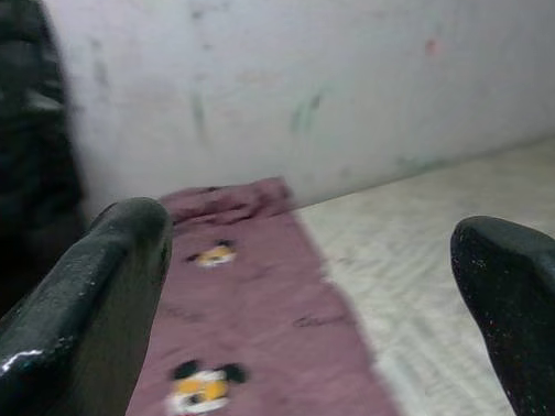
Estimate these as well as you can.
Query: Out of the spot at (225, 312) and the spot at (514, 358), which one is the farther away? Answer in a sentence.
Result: I think the spot at (225, 312).
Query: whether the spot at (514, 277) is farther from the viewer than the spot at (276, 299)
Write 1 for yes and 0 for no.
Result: 0
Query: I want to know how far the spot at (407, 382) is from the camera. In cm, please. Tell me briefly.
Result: Roughly 62.6 centimeters from the viewpoint.
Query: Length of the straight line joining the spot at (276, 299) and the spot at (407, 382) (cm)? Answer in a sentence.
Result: It's about 30.4 centimeters.
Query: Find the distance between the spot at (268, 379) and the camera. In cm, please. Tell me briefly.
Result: Close to 66.8 centimeters.
